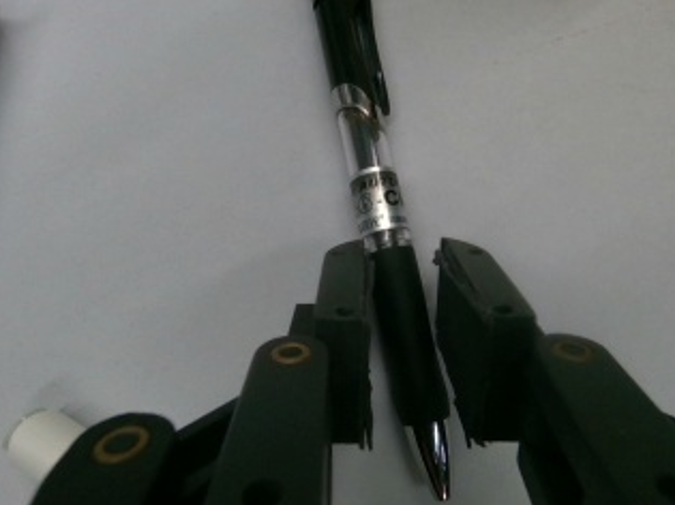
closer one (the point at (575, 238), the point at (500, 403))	The point at (500, 403)
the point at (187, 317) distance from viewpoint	0.11 metres
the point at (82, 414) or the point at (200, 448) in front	The point at (200, 448)
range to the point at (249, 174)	0.12 metres
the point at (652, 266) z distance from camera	0.11 metres
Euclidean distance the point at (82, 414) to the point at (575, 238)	0.13 metres
